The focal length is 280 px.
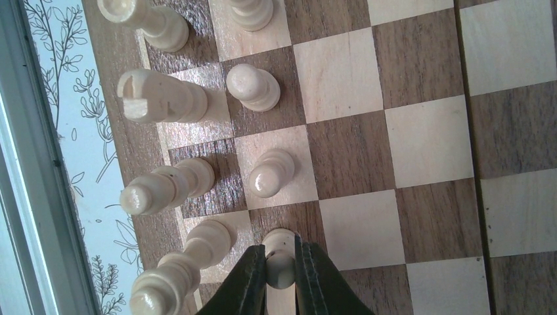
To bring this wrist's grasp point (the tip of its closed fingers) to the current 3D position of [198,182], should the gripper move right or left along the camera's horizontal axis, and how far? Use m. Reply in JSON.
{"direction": "left", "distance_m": 0.033}

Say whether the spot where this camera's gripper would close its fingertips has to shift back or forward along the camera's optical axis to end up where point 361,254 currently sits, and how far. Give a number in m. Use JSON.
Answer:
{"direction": "forward", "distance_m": 0.018}

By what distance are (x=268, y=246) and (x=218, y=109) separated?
58 millimetres

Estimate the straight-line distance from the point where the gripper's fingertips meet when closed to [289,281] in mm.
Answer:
7

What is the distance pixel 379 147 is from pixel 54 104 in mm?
170

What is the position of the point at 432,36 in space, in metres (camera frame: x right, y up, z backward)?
(0.055, 0.044, -0.100)

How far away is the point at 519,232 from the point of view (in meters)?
0.104

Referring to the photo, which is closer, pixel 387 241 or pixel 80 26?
pixel 387 241

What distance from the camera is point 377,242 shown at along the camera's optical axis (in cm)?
11.2

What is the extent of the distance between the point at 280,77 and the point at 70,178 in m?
0.134

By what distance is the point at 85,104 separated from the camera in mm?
151

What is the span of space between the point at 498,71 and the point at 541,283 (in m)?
0.081

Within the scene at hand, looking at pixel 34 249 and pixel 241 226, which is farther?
pixel 34 249

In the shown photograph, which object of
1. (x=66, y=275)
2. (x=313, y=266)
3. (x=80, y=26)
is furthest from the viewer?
(x=66, y=275)

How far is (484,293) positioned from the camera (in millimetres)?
108

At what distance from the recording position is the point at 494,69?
0.099 metres

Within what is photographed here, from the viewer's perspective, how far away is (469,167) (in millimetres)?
103

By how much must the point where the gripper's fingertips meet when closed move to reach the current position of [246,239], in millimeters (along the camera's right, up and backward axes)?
(-16, 0, -25)

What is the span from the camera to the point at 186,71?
0.115m

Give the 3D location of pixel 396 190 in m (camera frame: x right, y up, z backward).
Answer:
(0.045, -0.012, -0.108)

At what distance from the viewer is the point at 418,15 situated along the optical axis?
0.100 m

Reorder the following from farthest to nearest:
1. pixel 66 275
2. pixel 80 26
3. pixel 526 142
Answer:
1. pixel 66 275
2. pixel 80 26
3. pixel 526 142

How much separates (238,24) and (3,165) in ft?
0.522

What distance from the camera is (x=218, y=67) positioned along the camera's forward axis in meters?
0.113

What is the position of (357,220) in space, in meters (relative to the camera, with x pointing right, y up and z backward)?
(0.031, -0.024, -0.112)
